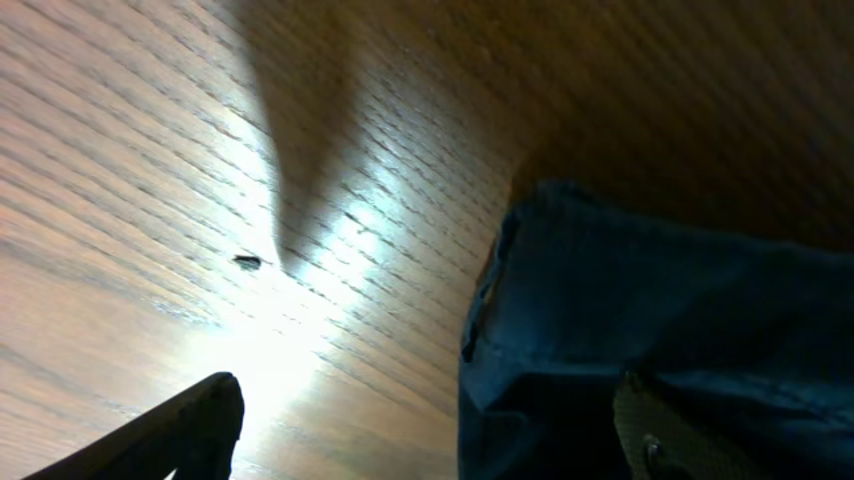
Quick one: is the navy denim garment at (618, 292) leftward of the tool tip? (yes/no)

no

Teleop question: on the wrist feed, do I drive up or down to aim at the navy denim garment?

up

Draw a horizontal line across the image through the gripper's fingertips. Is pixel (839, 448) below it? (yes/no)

yes

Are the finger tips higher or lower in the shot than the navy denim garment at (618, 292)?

lower

